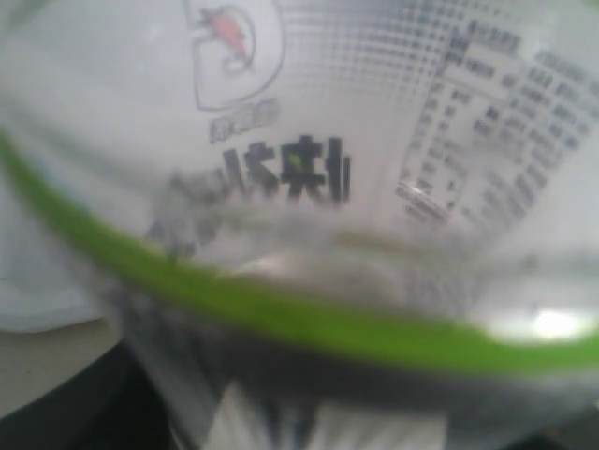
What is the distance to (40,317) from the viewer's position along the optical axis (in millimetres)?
180

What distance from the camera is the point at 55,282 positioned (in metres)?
0.193

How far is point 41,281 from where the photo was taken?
192 mm

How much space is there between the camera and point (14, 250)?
7.87 inches

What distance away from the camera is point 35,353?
0.173 meters
